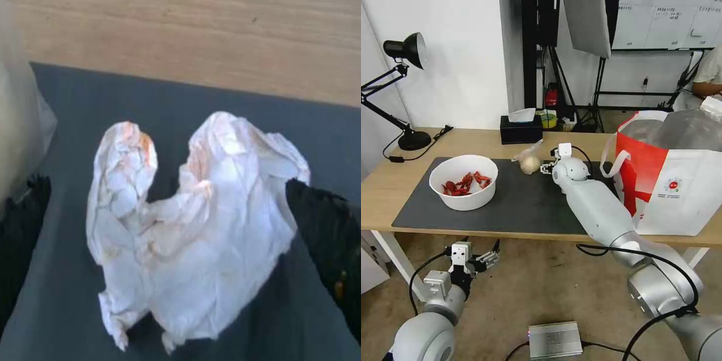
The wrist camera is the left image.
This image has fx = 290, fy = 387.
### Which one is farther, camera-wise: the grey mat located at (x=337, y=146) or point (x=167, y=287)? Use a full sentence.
Between the grey mat located at (x=337, y=146) and point (x=167, y=287), the object deeper in the scene is the grey mat located at (x=337, y=146).

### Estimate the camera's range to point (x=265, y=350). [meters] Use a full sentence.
Measured from the camera, point (x=265, y=350) is 0.103 meters away.

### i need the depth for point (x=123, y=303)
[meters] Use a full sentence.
Point (x=123, y=303) sits 0.089 meters from the camera.

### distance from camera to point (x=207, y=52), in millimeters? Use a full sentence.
Relative to the camera, point (x=207, y=52) sits at a depth of 165 millimeters.

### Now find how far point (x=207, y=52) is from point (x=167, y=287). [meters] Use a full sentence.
In the real scene, point (x=167, y=287) and point (x=207, y=52) are separated by 0.110 meters, point to point.

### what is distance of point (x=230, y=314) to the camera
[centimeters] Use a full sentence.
The distance between the lens and point (x=230, y=314) is 9.3 centimeters.

